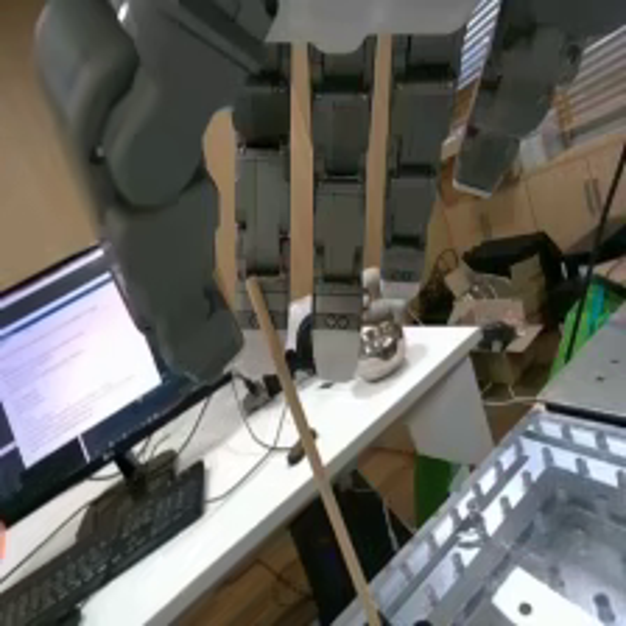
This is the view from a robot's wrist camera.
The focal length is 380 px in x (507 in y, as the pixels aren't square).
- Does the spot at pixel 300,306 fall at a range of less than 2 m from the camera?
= Yes.
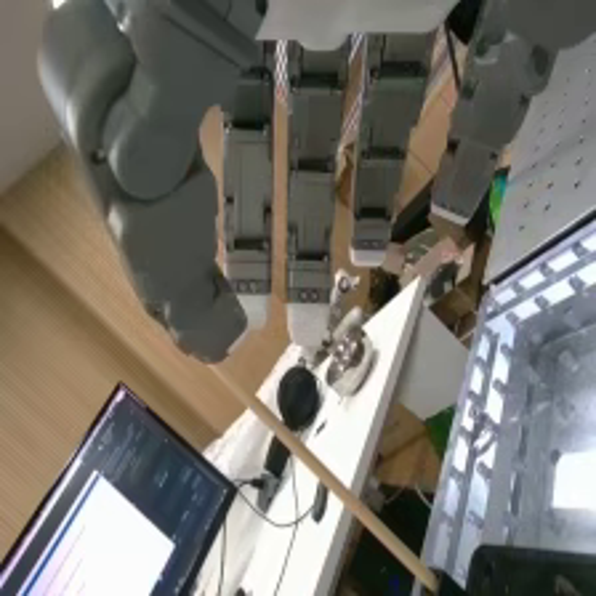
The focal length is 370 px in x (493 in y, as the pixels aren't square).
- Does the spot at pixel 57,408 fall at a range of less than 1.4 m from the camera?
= No.
